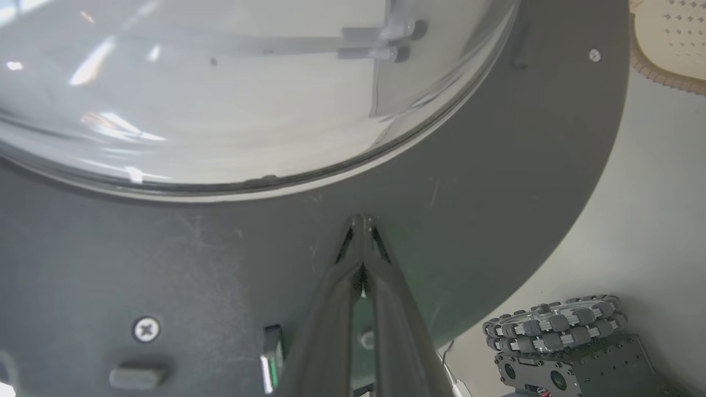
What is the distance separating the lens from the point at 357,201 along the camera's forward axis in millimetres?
127

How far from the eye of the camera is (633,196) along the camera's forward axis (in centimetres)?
34.6

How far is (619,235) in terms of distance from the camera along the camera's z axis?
35.7 centimetres

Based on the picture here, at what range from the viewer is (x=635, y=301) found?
338 millimetres

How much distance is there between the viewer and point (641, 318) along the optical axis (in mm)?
333

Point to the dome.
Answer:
(220,82)

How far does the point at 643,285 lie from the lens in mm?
332

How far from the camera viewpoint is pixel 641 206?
33.8 centimetres

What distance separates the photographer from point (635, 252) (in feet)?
1.124
